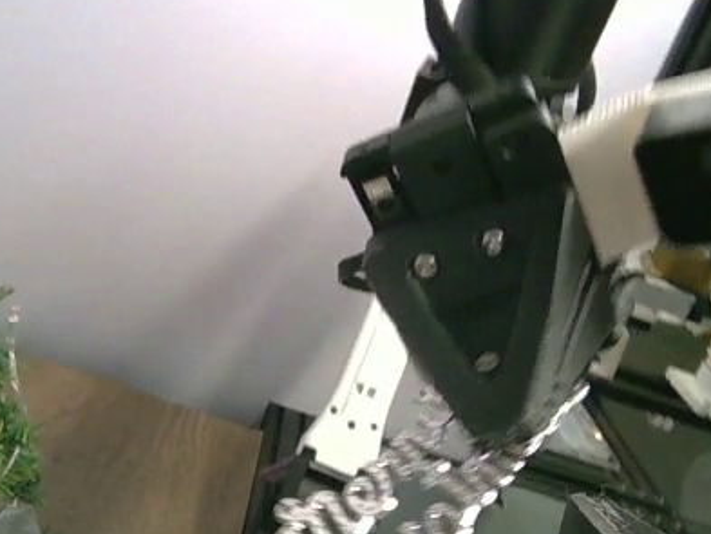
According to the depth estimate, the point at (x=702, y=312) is 84.5 centimeters from the camera.
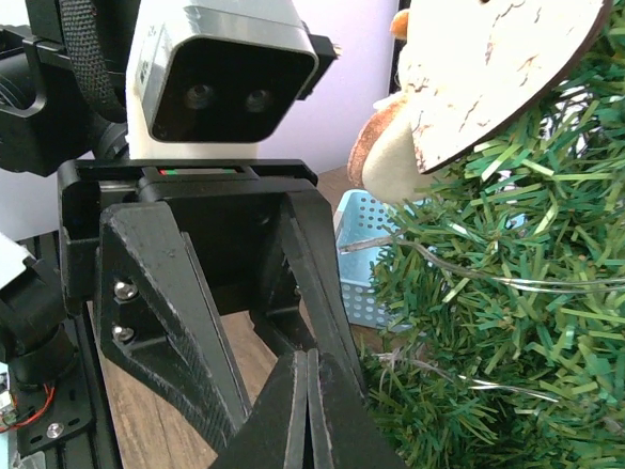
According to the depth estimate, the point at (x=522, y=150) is 13.8 centimeters from the camera.
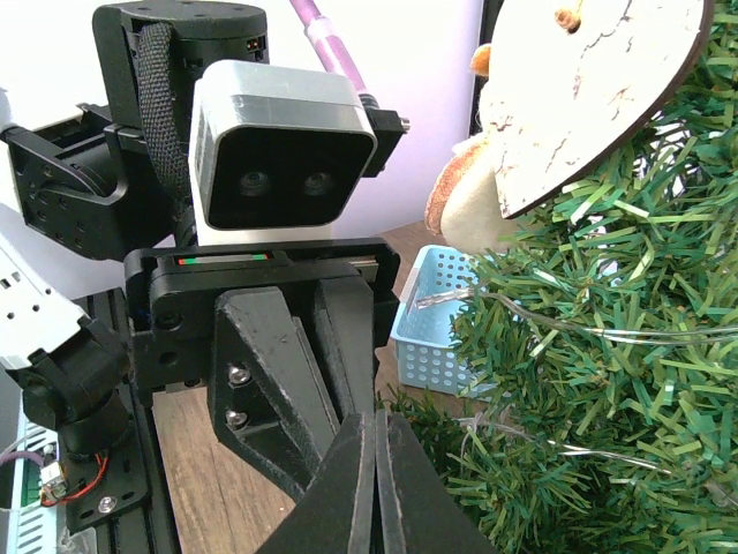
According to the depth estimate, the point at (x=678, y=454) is 11.6 centimeters from the camera.
